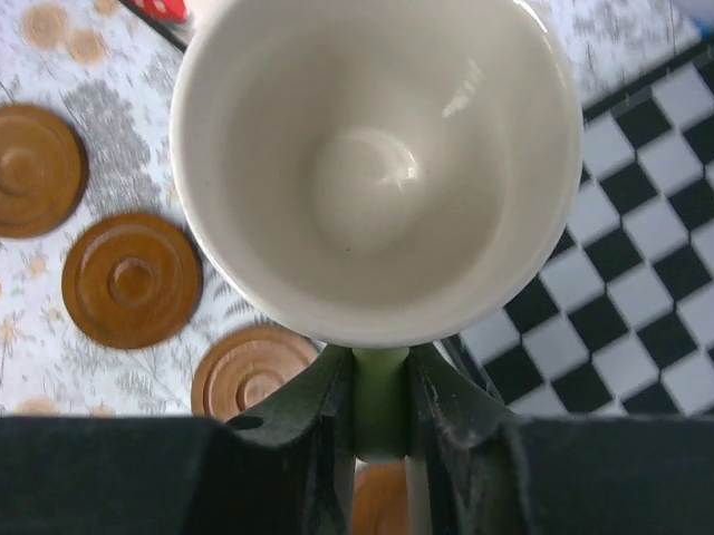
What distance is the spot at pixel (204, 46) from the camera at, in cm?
The camera is 9.3cm from the spot at pixel (204, 46).
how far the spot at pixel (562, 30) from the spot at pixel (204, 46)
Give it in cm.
approx 36.9cm
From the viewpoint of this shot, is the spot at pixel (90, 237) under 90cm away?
yes
